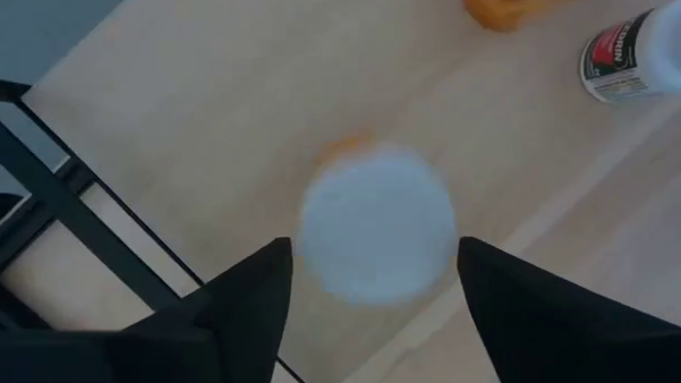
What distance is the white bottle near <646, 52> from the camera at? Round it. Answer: Maybe 14 cm.
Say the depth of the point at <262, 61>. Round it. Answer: Around 15 cm.
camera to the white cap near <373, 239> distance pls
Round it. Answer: It's about 9 cm away.
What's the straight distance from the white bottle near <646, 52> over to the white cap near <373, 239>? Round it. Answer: Somewhere around 13 cm.
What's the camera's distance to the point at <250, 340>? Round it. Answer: Its depth is about 7 cm.
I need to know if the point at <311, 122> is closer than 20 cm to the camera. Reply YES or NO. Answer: YES
